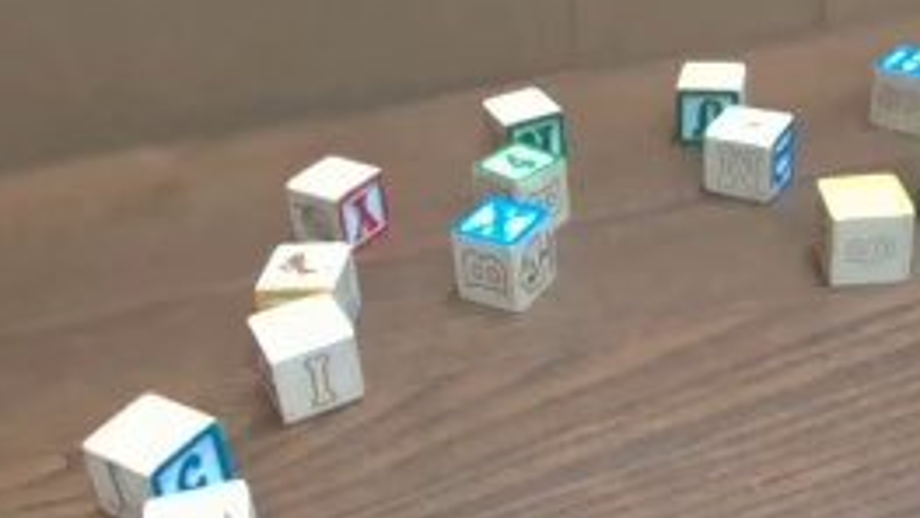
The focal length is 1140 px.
Operator: Seen through the front of a slide of this image, which side holds the white cube at x=309, y=344, right or left?
Robot: Left
Operator: Between the white cube at x=309, y=344 and the image centre, which has the larger pixel x-coordinate, the object or the centre?
Robot: The centre
